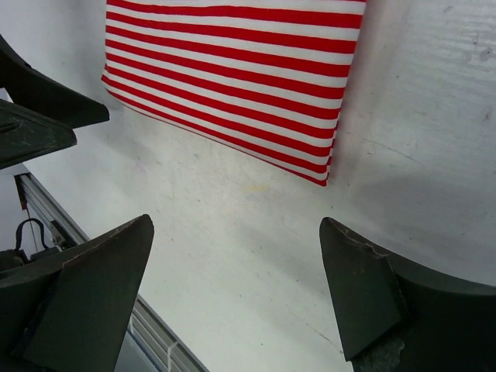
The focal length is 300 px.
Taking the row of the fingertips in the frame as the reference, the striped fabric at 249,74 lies above it.
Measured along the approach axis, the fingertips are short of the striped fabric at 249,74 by 6.9 cm.
